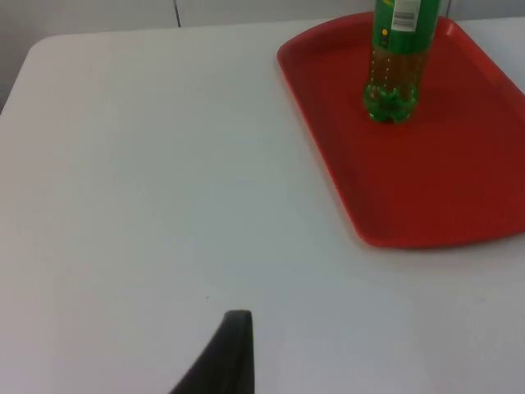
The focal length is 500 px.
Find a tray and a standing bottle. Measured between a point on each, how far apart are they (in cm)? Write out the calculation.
Tray: at (427, 205), depth ≈ 50.6 cm
Standing bottle: at (394, 57), depth ≈ 52.3 cm
Offset across the image ≈ 15.5 cm
Depth offset = 52.3 - 50.6 = 1.7 cm
Distance = √(offset across the image² + depth offset²) = √(15.5² + 1.7²) = 15.6 cm
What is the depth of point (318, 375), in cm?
39.7
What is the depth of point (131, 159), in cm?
56.5
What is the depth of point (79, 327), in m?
0.433
